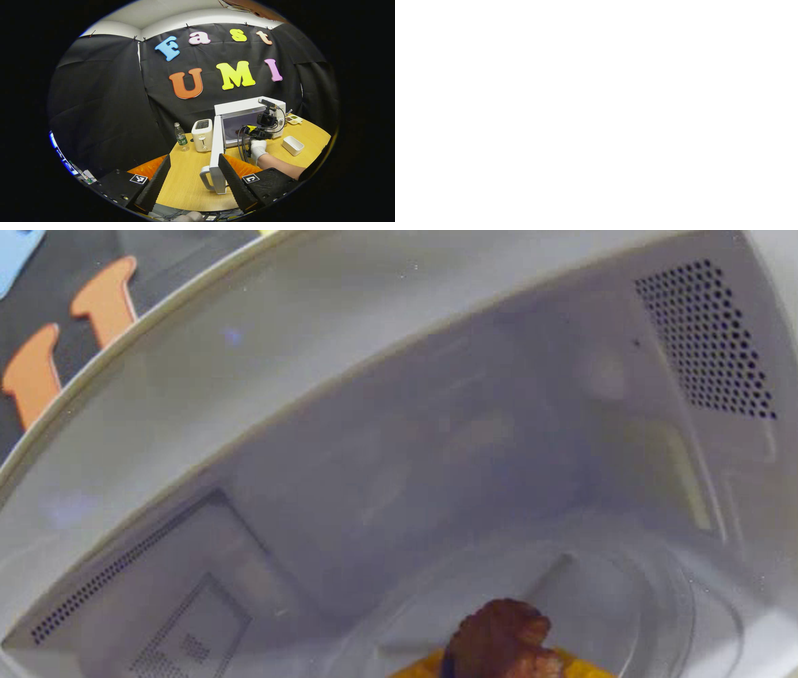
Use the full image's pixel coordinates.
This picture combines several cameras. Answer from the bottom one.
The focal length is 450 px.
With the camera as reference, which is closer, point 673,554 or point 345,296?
point 345,296

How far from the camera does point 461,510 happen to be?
1.079ft

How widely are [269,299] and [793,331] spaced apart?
0.386 ft

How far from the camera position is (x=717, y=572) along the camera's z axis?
0.17 m

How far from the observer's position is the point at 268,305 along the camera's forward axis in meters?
0.06

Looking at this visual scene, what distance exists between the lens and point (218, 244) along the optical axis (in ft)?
1.66

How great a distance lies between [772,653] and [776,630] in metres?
0.01

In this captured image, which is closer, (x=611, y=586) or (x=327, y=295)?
(x=327, y=295)

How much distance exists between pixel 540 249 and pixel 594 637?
222 mm

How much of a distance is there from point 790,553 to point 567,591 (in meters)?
0.15

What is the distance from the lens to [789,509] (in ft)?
0.34

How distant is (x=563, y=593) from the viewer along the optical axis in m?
0.24

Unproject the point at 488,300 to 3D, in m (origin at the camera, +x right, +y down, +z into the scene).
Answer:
(0.013, -0.028, 0.064)

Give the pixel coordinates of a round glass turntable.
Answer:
[608, 623]

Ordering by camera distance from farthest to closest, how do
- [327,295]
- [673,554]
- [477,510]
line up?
[477,510] > [673,554] > [327,295]

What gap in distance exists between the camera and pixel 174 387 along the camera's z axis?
67 millimetres

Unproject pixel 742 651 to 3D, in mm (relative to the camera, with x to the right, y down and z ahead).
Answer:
(159, 106, 135)

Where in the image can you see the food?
(503, 669)

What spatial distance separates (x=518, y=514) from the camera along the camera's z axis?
32.7cm
